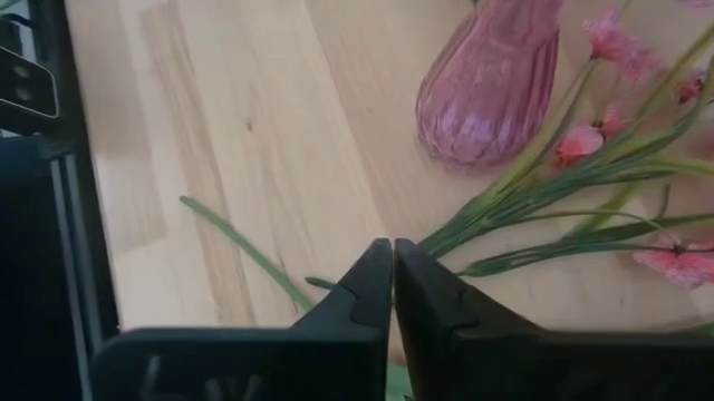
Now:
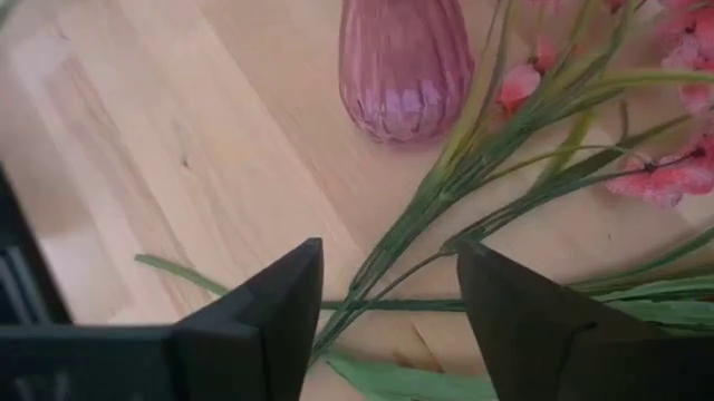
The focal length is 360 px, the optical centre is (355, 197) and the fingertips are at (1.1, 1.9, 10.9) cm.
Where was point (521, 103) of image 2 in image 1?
[578, 158]
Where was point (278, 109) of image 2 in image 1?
[350, 104]
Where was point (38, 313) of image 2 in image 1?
[74, 216]
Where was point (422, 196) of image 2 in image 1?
[465, 216]
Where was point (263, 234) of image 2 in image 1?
[305, 211]
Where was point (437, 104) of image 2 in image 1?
[507, 139]
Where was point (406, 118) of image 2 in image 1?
[475, 143]
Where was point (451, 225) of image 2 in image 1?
[482, 249]
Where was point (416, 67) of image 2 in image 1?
[504, 103]
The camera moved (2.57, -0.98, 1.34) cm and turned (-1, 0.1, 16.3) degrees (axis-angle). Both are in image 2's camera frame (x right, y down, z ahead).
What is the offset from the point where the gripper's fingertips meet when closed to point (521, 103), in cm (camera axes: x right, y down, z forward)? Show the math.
Same point in image 1: (578, 158)
Lens distortion: small
With the camera's turn undone = (578, 158) rotated by (1, -0.1, -16.3) degrees = (557, 91)
Disparity in x = 557 - 521 = 36 px
Pixels from centre = 557 - 355 = 202 px
Depth = (focal length × move right - pixels from centre × move ahead) / disparity = (360 × 2.57 - 202 × 1.34) / 36 = (925.2 - 270.68) / 36 = 654.52 / 36 = 18.2 cm
Right of the camera = (x - centre x) × depth / focal length = (521 - 355) × 18.2 / 360 = 8.4 cm
Down from the camera = (y - centre y) × depth / focal length = (103 - 197) × 18.2 / 360 = -4.8 cm
Offset = (right, down, depth) - fingertips = (8.4, -4.8, 18.2) - (1.1, 1.9, 10.9) = (7.3, -6.7, 7.3) cm
Between the fingers? no
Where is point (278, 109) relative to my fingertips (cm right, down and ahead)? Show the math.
Same point in image 1: (350, 104)
Lens distortion: small
With the camera's turn undone = (350, 104) rotated by (1, -0.1, -16.3) degrees = (322, 103)
Disparity in x = 322 - 278 = 44 px
Pixels from centre = 322 - 355 = -33 px
Depth = (focal length × move right - pixels from centre × move ahead) / disparity = (360 × 2.57 - (-33) × 1.34) / 44 = (925.2 - (-44.22)) / 44 = 969.42 / 44 = 22.0 cm
Right of the camera = (x - centre x) × depth / focal length = (278 - 355) × 22.0 / 360 = -4.7 cm
Down from the camera = (y - centre y) × depth / focal length = (109 - 197) × 22.0 / 360 = -5.4 cm
Offset = (right, down, depth) - fingertips = (-4.7, -5.4, 22.0) - (1.1, 1.9, 10.9) = (-5.8, -7.3, 11.1) cm
Between the fingers? no
